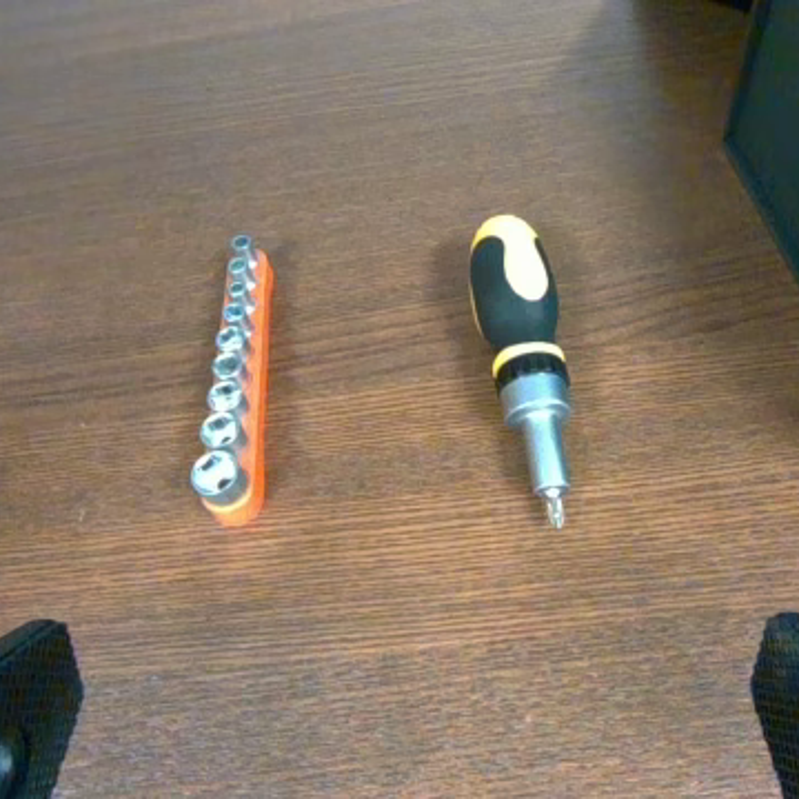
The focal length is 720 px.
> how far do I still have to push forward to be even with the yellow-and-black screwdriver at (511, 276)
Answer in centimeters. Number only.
17.1
